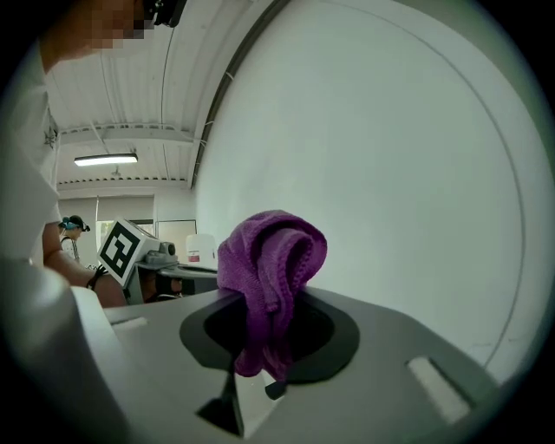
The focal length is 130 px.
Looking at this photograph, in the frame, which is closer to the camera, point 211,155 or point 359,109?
point 359,109

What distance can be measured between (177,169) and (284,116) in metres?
3.287

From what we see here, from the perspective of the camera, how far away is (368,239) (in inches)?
8.10

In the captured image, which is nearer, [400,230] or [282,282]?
[282,282]

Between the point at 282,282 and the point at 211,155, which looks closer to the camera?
the point at 282,282

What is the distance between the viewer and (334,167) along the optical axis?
250 millimetres

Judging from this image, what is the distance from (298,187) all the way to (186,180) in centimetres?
396.8

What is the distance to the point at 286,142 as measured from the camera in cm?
35.7

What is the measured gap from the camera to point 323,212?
0.911 feet

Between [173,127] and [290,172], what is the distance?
2.250 meters

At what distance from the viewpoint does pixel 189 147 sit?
6.387 feet

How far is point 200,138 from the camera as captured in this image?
1.565 m

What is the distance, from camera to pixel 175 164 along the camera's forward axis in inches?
90.20

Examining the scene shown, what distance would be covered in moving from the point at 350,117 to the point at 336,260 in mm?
299

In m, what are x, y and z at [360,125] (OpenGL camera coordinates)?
(0.158, 0.182, -0.194)

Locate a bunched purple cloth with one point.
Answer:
[269,269]

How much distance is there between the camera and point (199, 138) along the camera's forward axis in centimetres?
156.1

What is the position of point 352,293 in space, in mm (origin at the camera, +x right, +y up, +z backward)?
(151, -149, -225)
